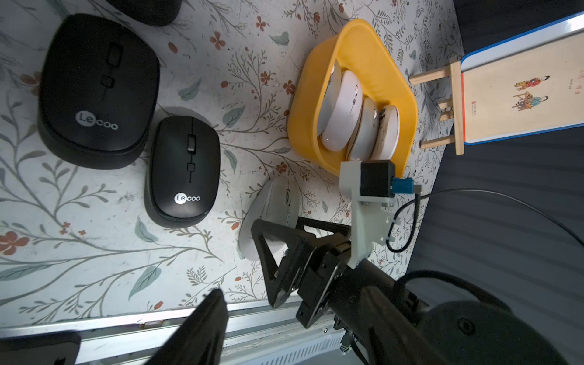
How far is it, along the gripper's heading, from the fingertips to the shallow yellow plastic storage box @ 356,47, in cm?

24.2

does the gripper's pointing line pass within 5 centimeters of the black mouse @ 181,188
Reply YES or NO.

NO

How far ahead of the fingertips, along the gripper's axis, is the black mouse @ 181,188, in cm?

9.0

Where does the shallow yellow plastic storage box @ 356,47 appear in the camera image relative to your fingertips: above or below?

above

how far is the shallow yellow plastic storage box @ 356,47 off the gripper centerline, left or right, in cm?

right by 8.3

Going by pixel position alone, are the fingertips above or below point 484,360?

above

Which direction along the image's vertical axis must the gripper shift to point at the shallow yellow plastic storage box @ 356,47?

up

